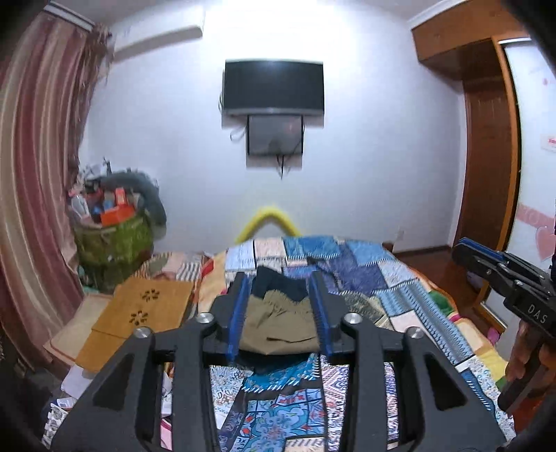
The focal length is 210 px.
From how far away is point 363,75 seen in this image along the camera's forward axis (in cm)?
136.9

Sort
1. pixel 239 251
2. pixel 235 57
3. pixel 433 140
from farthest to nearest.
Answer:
pixel 433 140, pixel 235 57, pixel 239 251

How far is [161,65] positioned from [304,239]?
1.760 m

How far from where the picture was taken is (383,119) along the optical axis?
1505 mm

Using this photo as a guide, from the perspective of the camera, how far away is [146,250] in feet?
4.714

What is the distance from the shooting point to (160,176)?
148.5 centimetres

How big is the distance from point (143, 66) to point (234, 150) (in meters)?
1.193

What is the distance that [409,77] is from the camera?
1.376 metres

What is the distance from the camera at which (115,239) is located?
1.130m

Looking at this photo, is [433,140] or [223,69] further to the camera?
[433,140]

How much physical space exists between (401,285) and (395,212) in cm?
133.6

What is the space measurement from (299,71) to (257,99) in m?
0.389

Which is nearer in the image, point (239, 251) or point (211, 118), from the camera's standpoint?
point (239, 251)

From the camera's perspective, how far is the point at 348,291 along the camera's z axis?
66.3 cm

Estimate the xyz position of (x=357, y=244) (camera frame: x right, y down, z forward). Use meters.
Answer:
(0.375, 0.097, 0.977)

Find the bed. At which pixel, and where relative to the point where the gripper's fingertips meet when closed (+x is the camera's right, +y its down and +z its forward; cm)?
[399,289], offset (44.3, 20.3, 53.7)

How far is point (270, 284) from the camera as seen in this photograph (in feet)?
2.103

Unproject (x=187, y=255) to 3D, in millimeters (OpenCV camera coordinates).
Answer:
(-496, 168, 1079)
